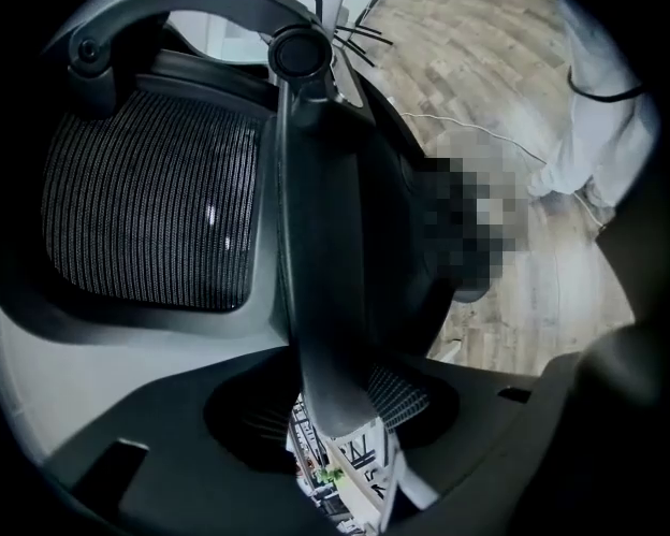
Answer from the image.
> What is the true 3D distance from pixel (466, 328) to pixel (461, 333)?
Around 0.051 m.
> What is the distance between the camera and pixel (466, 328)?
Estimated at 0.766 m.
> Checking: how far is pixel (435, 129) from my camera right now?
Somewhere near 0.762 m.
